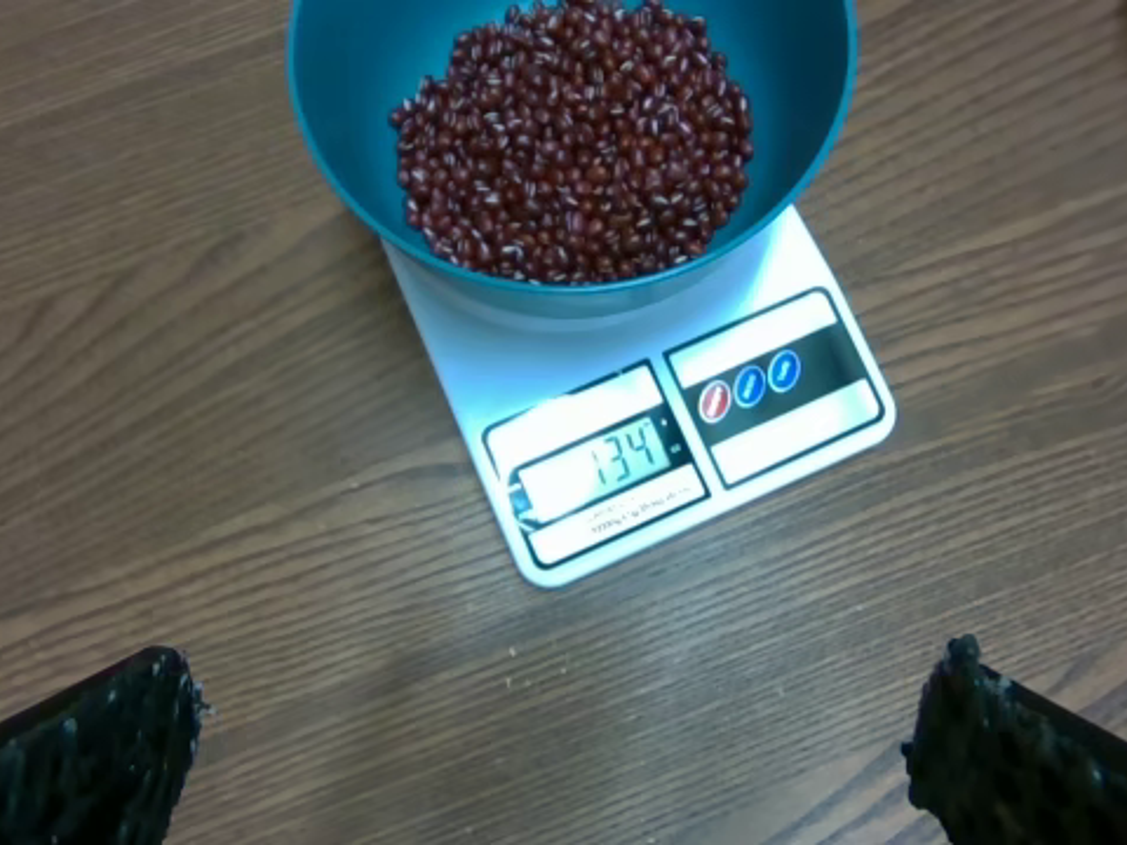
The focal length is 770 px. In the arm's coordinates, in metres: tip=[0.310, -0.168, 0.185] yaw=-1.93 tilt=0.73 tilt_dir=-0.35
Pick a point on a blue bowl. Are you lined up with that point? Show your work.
Blue bowl: at (343, 106)
Spot straight below the gripper: (572, 657)
Error right in the image ≈ -0.073 m
Error up in the image ≈ 0.172 m
Image right, in the arm's axes = (cos(yaw), sin(yaw)) = (cos(-1.93), sin(-1.93)) = (-0.352, -0.936)
Image up, in the arm's axes = (-sin(yaw), cos(yaw)) = (0.936, -0.352)
Move = error right × image right + error up × image up = -0.073 × (-0.352, -0.936) + 0.172 × (0.936, -0.352) = (0.187, 0.008) m
Goal = tip + move = (0.310, -0.168) + (0.187, 0.008) = (0.497, -0.160) m
Distance to move = √(0.187² + 0.008²) = 0.187 m
Lined up (within 0.02 m)? 0.187 ≥ 0.02, so no
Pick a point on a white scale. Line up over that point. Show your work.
White scale: at (790, 388)
Spot straight below the gripper: (572, 657)
Error right in the image ≈ 0.081 m
Error up in the image ≈ 0.097 m
Image right, in the arm's axes = (cos(yaw), sin(yaw)) = (cos(-1.93), sin(-1.93)) = (-0.352, -0.936)
Image up, in the arm's axes = (-sin(yaw), cos(yaw)) = (0.936, -0.352)
Move = error right × image right + error up × image up = 0.081 × (-0.352, -0.936) + 0.097 × (0.936, -0.352) = (0.062, -0.110) m
Goal = tip + move = (0.310, -0.168) + (0.062, -0.110) = (0.372, -0.278) m
Distance to move = √(0.062² + (-0.110)²) = 0.126 m
Lined up to begin with (within 0.02 m)? 0.126 ≥ 0.02, so no
